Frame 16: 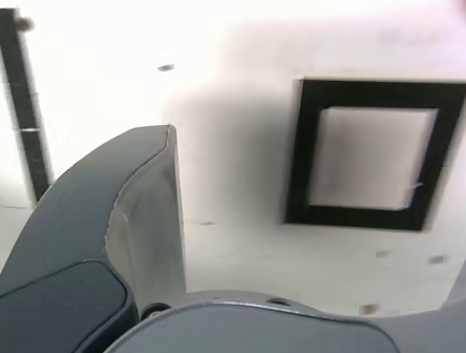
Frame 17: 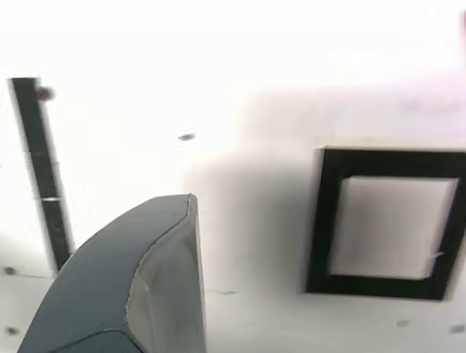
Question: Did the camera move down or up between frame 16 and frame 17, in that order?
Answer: Up

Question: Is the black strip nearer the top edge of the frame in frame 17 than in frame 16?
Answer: No

